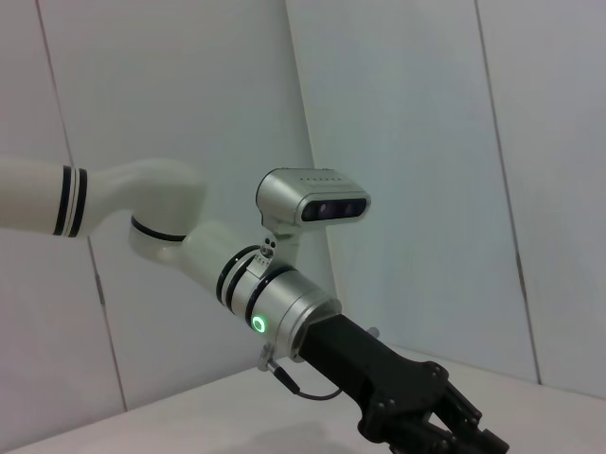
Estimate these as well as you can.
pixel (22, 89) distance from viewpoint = 31 in.
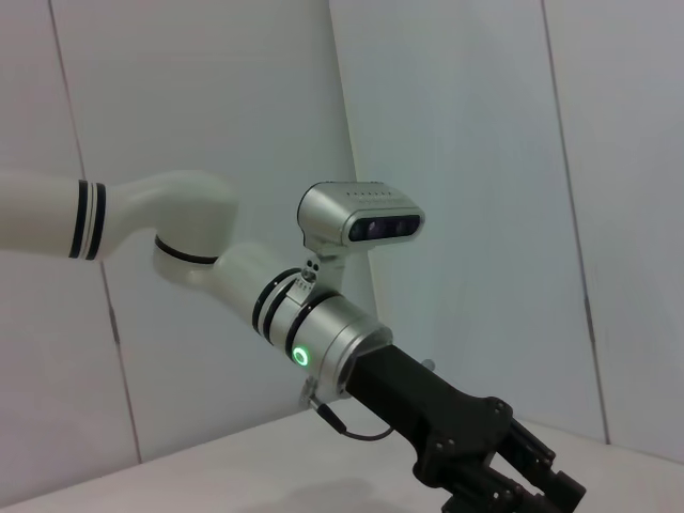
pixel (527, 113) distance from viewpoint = 27 in.
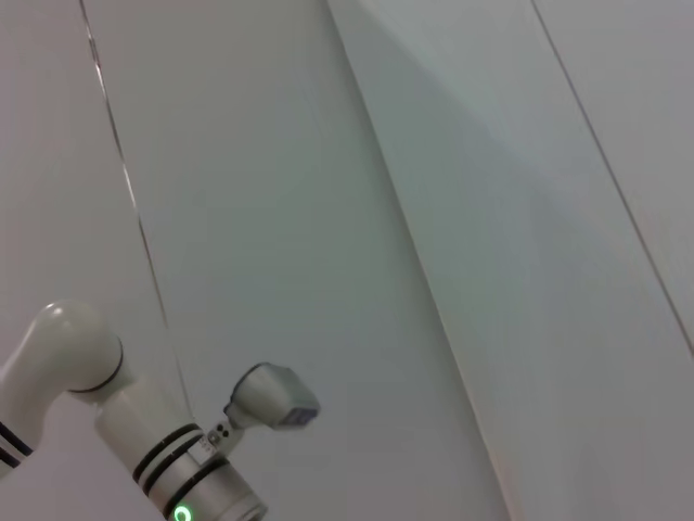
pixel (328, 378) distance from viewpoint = 33 in.
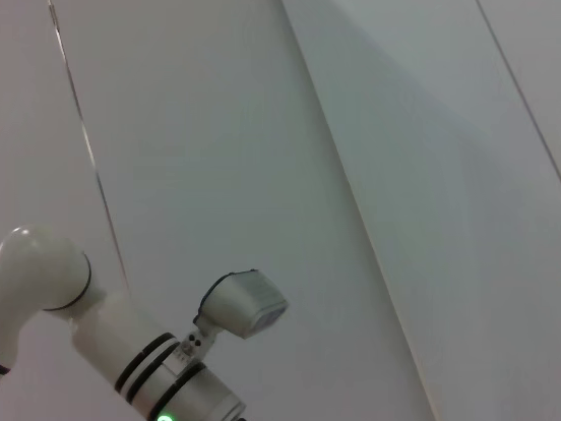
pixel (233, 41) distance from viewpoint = 36 in.
